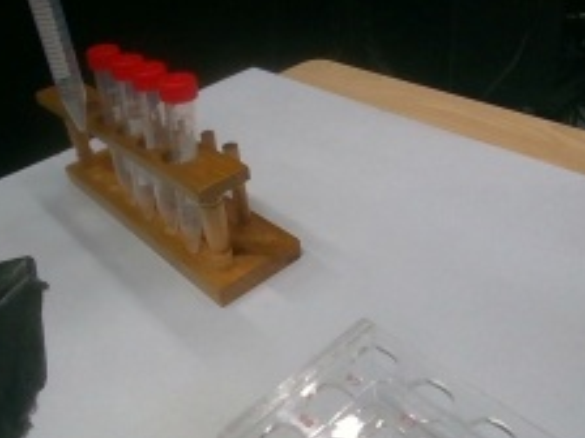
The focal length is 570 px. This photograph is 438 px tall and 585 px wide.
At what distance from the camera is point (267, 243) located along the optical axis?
1.220ft

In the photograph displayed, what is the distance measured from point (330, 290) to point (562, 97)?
1561 mm

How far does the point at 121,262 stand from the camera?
397mm

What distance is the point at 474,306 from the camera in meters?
0.33

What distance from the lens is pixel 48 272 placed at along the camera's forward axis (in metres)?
0.40

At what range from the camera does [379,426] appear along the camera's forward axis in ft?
0.63

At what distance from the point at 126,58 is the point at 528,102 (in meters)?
1.49

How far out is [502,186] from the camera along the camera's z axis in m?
0.42

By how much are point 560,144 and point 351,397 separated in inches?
14.89

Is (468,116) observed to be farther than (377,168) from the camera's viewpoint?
Yes

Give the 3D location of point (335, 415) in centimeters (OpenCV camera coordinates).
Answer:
(1.5, 6.9, 19.6)

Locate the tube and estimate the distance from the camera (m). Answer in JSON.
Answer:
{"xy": [50, 35], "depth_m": 0.317}

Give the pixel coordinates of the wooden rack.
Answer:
[178, 202]

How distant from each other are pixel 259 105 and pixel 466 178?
239 millimetres

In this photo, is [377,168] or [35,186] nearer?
[377,168]

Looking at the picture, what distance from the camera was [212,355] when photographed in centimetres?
31.7

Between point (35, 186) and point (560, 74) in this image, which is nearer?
point (35, 186)

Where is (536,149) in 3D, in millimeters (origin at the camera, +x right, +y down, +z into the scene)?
(205, -58, 494)

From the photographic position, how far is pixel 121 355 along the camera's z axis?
32.3cm
